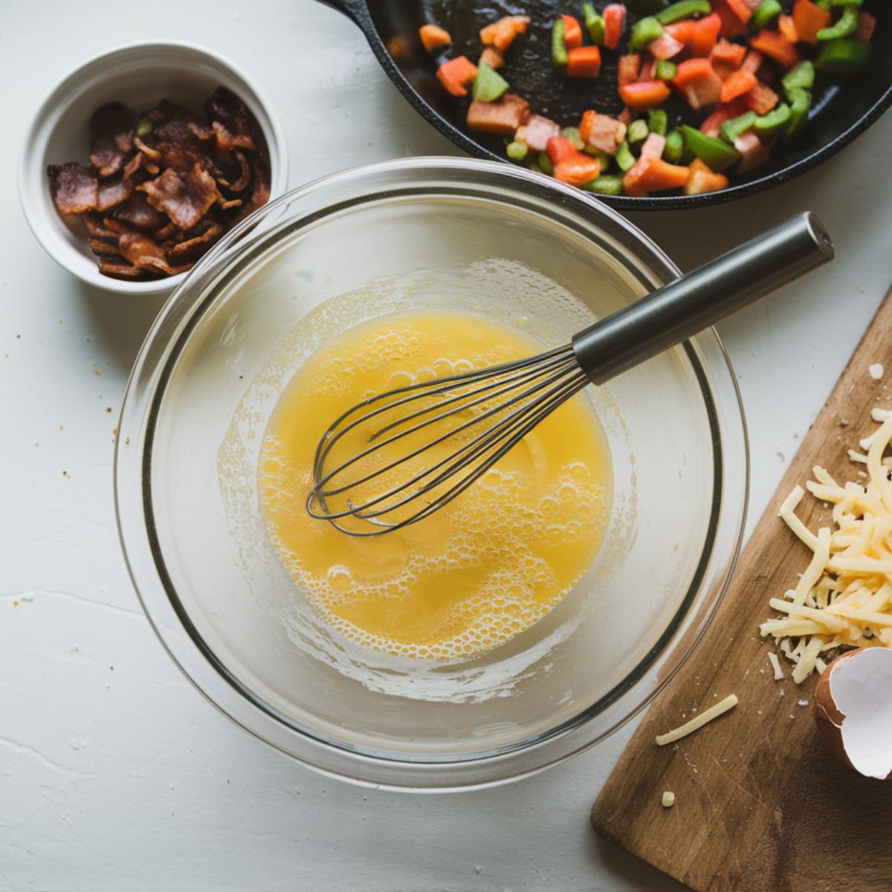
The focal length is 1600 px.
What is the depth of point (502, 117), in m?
0.602
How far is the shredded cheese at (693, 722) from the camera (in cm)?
58.8
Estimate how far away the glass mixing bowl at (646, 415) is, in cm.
56.8
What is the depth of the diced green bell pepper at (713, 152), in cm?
59.1
